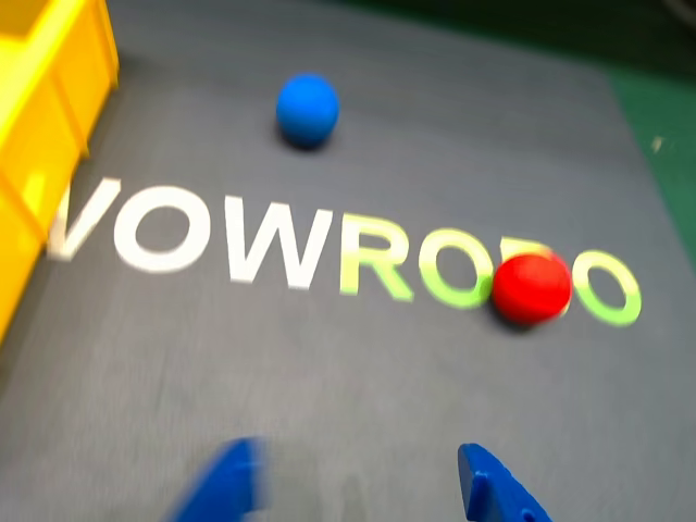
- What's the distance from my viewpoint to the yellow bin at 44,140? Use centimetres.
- Approx. 13.6 cm.
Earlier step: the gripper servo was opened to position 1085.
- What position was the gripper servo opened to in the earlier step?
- Position 1085
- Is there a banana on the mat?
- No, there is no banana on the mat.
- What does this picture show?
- A blue ball and a red ball rest on a dark mat with large white and green lettering, with a yellow plastic container at the left and blue gripper fingers at the bottom.
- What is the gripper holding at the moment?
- Nothing
